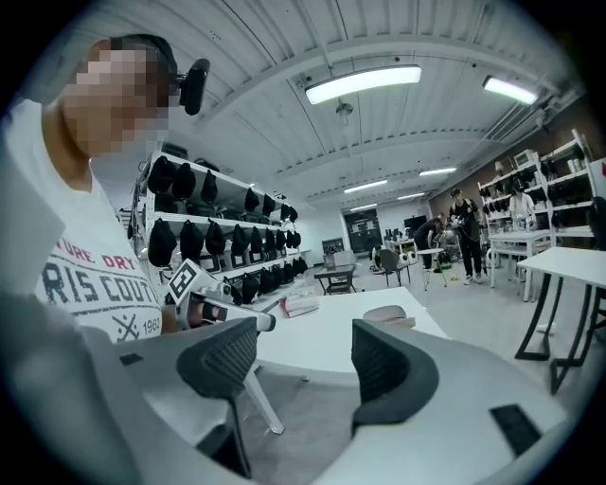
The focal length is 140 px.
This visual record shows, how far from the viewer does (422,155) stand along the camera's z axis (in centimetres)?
268.4

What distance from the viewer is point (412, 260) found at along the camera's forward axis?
11.993 ft

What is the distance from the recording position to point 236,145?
183.4 cm

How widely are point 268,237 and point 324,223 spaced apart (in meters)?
3.332

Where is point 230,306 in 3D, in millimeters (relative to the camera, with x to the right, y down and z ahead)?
(-101, 83, 178)

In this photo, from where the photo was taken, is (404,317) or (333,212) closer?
(404,317)

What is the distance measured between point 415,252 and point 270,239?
14.616 feet

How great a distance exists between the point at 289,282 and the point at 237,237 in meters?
1.237

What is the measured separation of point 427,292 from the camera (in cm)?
189.0

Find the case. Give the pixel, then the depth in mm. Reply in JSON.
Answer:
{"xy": [388, 314], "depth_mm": 438}

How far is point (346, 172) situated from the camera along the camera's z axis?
342.4 centimetres

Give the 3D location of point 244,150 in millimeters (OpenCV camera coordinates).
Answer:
(-969, -1586, 2001)

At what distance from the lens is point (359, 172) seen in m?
3.516

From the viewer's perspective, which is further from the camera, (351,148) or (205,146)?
(351,148)

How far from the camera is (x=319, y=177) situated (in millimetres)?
3491

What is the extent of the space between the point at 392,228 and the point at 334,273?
140.87 inches

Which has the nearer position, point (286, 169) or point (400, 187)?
point (286, 169)

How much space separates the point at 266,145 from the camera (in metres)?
2.041
